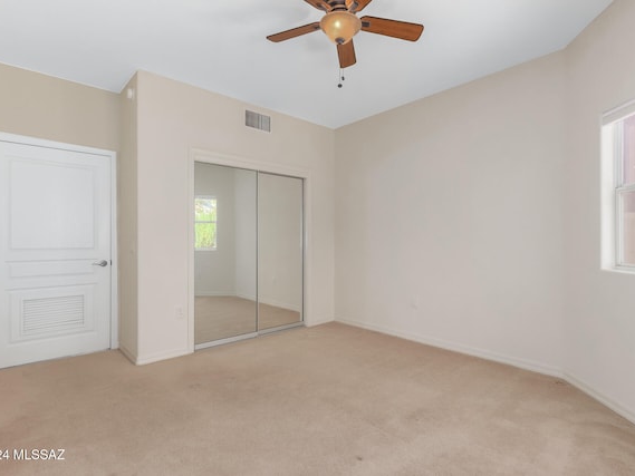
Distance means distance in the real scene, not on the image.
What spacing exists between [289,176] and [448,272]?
2348 millimetres

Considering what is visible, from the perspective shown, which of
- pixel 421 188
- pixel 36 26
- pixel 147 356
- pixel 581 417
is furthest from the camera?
pixel 421 188

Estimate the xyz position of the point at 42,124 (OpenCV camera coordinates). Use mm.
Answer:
(-2663, -1106, 3375)

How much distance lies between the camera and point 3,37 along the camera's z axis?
2.78m

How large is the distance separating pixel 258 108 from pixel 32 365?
3526mm

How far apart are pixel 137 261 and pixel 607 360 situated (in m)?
3.95

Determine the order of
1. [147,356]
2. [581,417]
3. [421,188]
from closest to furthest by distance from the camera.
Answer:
[581,417], [147,356], [421,188]

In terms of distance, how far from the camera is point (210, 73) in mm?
3354

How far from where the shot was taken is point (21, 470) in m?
1.78

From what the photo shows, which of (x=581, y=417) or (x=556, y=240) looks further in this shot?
(x=556, y=240)

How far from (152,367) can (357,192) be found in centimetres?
315

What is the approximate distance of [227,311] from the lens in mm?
4019

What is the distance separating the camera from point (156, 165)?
3.40 metres

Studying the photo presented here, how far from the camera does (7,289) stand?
3.22 m

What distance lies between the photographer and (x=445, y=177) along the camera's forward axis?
3.67 metres

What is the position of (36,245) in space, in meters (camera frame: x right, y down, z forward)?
(-2.71, 0.08, 3.35)

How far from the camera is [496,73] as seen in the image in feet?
10.7

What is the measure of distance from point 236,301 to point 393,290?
1.93 meters

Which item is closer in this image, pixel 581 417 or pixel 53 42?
pixel 581 417

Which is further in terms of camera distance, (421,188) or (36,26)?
(421,188)

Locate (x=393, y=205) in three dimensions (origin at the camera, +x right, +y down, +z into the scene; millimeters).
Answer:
(950, -403, 4211)

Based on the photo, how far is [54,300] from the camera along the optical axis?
346 centimetres

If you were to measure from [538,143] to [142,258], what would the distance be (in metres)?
3.82
